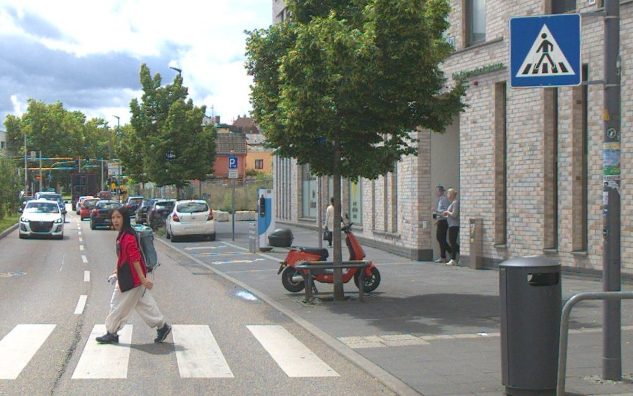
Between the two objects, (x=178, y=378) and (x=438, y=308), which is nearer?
(x=178, y=378)

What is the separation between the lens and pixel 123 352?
10.0 metres

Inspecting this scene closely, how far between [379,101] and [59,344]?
23.4 feet

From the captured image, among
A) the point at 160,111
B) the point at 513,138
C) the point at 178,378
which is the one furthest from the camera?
the point at 160,111

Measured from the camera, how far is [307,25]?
13.2 m

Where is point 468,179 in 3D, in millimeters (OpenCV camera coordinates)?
(3347, -380, 21386)

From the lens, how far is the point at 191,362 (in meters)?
9.49

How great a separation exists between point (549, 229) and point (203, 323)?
334 inches

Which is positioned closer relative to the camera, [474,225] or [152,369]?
[152,369]

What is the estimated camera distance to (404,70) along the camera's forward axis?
1465 cm

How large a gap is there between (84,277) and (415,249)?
827 cm

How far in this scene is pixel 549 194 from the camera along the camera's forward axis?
18707 millimetres

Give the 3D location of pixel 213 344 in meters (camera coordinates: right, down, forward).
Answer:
(-1.17, 1.59, 10.74)

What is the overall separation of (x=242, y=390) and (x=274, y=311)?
6080mm

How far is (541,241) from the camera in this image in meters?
18.9

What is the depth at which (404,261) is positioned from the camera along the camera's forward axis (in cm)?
2293

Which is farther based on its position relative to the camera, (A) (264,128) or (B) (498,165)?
(B) (498,165)

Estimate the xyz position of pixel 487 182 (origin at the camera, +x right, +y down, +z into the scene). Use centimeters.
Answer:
(363, -31, 2074)

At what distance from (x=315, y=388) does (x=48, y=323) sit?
547 centimetres

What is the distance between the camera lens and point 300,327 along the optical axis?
12.4m

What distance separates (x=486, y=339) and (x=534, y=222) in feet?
28.3

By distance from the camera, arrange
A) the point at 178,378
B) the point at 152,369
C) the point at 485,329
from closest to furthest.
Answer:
1. the point at 178,378
2. the point at 152,369
3. the point at 485,329

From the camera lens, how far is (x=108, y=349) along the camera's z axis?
10.2m
